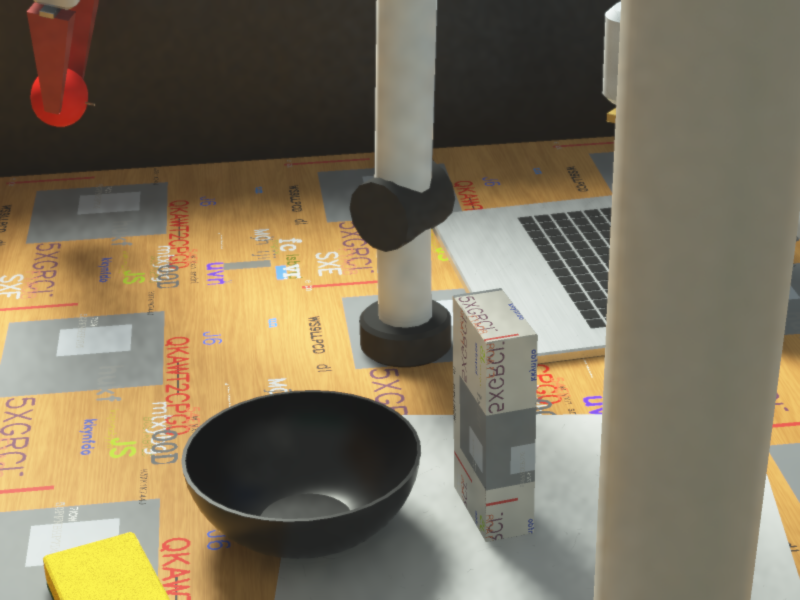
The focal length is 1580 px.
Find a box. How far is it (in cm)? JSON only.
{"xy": [494, 413], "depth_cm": 117.7}
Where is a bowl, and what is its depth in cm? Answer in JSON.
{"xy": [302, 471], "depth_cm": 130.2}
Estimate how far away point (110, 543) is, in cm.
119.3
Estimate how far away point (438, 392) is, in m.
1.435
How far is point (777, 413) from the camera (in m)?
1.390
